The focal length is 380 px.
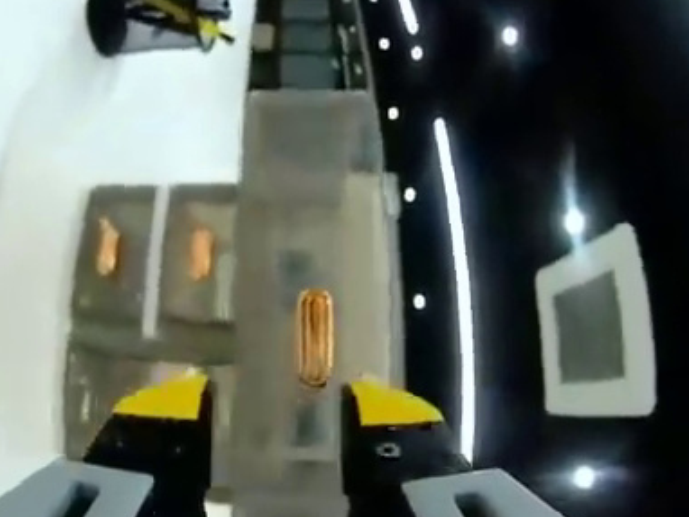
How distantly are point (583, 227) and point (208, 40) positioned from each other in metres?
2.498

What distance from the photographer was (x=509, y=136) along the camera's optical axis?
3065 millimetres

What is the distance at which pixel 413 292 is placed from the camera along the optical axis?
17.295ft

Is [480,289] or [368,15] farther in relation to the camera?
[368,15]

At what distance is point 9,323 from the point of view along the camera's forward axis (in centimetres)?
15.9

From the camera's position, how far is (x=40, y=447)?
0.172 m

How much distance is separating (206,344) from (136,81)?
11.31 inches

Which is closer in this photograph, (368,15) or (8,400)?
(8,400)

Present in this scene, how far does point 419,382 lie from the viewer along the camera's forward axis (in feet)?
16.652

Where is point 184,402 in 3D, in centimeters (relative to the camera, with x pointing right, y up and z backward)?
(-4.1, -4.1, -9.3)

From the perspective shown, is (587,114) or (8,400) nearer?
(8,400)

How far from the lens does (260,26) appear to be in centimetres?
480.9

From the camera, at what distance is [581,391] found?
1789 millimetres

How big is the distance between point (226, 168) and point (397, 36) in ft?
16.161

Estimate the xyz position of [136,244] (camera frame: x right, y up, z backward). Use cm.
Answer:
(-14.3, 0.7, -23.8)

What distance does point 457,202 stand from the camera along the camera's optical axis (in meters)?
3.782

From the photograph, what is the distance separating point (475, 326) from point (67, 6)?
3786mm

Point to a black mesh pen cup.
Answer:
(150, 9)
